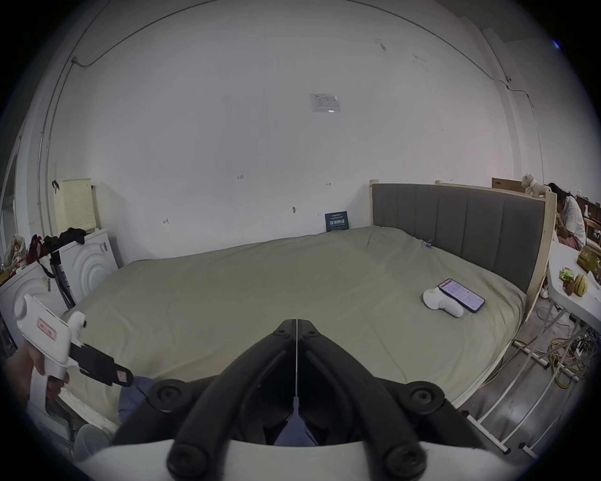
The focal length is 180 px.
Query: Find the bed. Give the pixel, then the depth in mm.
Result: [290, 295], 568 millimeters
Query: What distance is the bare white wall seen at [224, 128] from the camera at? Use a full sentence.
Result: Measured from the camera, the bare white wall seen at [224, 128] is 1037 millimeters away.
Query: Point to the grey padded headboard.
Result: [457, 226]
